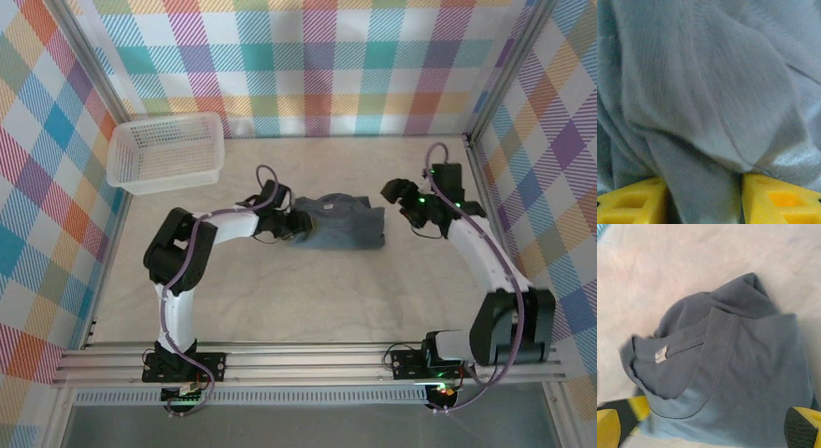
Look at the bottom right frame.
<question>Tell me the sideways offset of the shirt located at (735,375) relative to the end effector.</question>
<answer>1.3 inches to the right</answer>
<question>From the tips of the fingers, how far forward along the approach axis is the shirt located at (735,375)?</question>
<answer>about 4.4 inches</answer>
